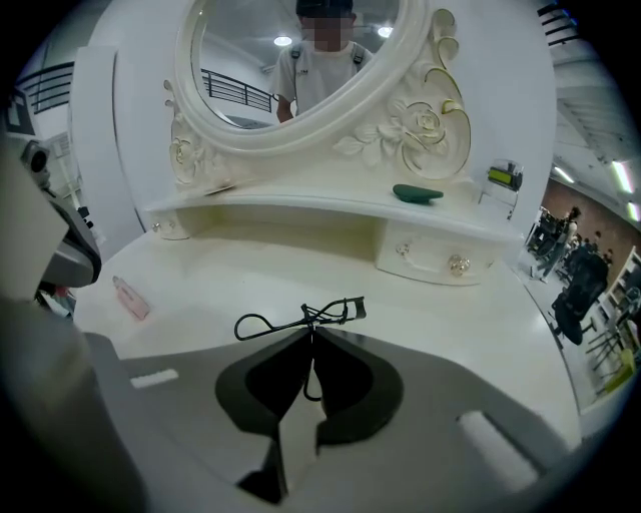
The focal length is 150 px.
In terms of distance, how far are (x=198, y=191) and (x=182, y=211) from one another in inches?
2.73

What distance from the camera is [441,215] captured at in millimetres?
114

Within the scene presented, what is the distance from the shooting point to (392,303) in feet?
0.485

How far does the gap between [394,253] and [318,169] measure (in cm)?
18.2

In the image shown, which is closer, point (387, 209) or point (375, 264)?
point (387, 209)

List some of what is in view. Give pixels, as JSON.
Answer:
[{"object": "black eyelash curler", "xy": [309, 319]}]

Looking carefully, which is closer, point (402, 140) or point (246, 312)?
point (246, 312)

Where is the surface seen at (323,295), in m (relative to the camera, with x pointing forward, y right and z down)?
(0.162, 0.007, 0.046)

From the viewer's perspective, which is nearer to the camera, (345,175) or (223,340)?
(223,340)

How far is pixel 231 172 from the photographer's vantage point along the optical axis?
10.70 inches

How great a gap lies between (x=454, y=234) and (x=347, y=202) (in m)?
0.116

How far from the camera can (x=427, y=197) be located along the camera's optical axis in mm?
126

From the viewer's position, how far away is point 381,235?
0.549ft

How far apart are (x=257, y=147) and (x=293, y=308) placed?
0.267 meters

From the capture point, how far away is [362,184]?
207 millimetres

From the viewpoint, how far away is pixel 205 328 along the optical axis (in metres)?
0.123

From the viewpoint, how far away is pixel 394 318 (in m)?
0.133

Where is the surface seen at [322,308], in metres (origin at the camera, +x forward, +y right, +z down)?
(0.149, 0.005, 0.056)
